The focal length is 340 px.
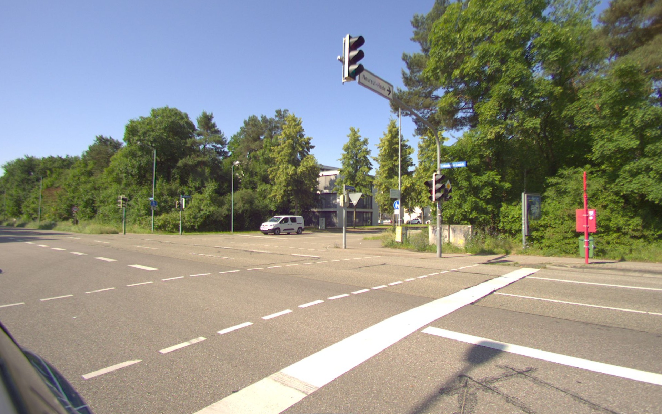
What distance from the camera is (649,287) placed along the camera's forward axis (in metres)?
7.65

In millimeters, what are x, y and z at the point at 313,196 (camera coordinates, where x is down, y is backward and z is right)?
(-1251, -46327, -1631)

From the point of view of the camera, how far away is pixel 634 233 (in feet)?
46.2

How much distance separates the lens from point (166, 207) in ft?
128

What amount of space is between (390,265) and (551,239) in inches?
361

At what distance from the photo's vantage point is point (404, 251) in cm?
1794

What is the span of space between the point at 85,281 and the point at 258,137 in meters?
45.0

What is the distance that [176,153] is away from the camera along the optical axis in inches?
1704

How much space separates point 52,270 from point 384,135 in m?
27.1

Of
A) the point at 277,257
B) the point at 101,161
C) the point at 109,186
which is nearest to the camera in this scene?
the point at 277,257

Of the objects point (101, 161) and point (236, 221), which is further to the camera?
point (101, 161)

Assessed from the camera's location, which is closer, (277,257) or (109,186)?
(277,257)

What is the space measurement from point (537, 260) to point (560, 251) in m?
3.49

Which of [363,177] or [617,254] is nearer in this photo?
[617,254]

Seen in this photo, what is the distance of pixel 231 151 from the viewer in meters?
60.0

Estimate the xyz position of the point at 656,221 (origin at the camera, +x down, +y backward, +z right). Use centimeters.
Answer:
(63, -1445, 1390)

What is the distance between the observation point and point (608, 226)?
14.5 metres

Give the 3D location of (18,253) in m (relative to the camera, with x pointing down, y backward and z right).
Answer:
(1.89, -14.06, -12.56)

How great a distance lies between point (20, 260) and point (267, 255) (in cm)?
834

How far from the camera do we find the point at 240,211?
39.1m

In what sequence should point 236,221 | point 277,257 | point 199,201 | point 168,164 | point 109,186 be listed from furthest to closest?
point 109,186
point 168,164
point 236,221
point 199,201
point 277,257

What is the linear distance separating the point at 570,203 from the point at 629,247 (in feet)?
11.6

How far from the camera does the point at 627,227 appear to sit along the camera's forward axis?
1429cm
